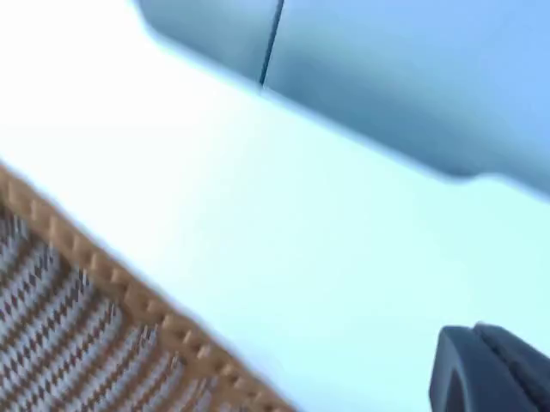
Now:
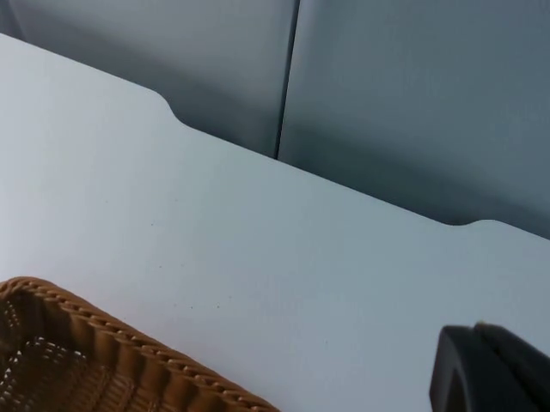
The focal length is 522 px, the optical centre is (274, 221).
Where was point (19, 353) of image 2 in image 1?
out of view
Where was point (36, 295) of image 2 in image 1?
out of view
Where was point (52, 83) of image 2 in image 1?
out of view
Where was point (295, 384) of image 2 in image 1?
[276, 359]
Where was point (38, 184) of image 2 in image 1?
out of view
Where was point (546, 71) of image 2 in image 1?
out of view
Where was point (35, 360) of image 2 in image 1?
out of view
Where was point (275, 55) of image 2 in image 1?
out of view
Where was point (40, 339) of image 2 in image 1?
out of view
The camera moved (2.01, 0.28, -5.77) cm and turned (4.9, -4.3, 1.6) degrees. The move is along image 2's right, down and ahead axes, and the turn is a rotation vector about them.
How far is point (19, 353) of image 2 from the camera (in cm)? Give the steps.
Match in image 1: out of view, so can't triangulate
Depth by eye ≈ 48.5 cm
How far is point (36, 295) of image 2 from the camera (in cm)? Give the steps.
Match in image 1: out of view, so can't triangulate
Depth by eye ≈ 43.8 cm
